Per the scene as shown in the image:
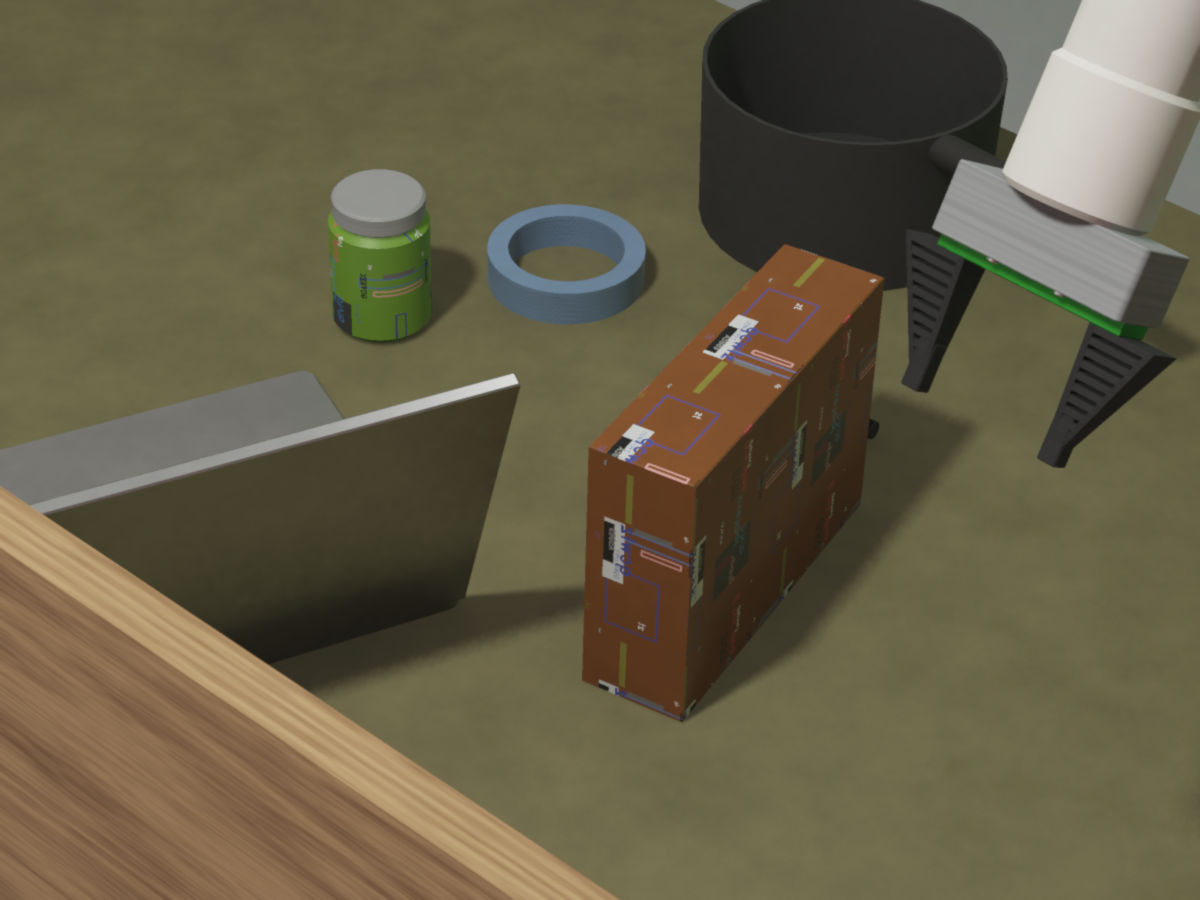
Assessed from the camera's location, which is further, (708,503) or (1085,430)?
(708,503)

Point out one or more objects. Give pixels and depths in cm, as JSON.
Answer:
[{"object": "pot", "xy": [841, 97], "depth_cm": 196.4}]

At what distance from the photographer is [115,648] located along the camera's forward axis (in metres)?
0.881

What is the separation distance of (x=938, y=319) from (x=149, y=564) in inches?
18.08

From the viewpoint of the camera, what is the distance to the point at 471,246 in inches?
73.45

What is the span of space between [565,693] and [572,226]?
0.433 meters

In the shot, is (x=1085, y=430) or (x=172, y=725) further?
(x=1085, y=430)

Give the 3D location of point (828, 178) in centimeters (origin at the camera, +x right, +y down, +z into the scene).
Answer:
(14.5, -17.2, 178.0)

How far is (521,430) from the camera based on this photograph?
67.35 inches

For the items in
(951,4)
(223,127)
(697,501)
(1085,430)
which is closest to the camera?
(1085,430)

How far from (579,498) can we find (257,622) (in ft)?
0.806

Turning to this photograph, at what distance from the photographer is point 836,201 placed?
5.871 feet

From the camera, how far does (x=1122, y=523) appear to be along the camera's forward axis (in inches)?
65.16

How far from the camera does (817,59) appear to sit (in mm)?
1945

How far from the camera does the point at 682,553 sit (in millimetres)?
1442

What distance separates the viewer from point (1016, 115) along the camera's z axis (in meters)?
3.315

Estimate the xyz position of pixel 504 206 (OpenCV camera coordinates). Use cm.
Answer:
(-6.5, -16.5, 190.4)

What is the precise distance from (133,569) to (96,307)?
44.4cm
